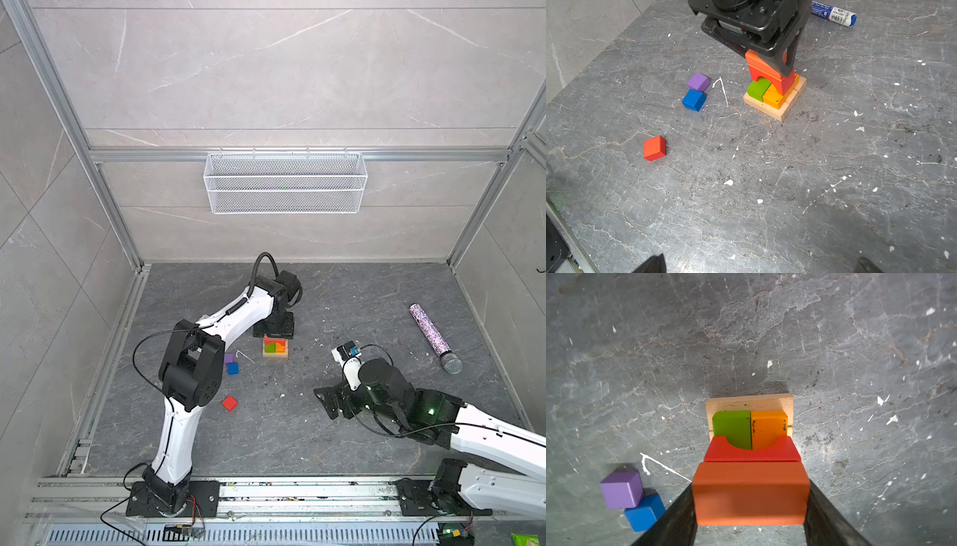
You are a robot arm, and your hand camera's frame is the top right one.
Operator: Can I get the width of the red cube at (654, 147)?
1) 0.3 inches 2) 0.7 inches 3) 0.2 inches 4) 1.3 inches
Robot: 4) 1.3 inches
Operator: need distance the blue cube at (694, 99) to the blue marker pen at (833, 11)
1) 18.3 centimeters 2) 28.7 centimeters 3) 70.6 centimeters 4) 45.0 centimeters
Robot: 2) 28.7 centimeters
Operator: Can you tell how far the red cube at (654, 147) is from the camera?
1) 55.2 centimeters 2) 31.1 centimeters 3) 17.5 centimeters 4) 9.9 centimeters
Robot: 2) 31.1 centimeters
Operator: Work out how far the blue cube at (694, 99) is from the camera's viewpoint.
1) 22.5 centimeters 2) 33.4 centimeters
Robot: 2) 33.4 centimeters
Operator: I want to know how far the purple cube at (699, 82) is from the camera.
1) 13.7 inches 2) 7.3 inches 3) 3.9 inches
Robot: 1) 13.7 inches
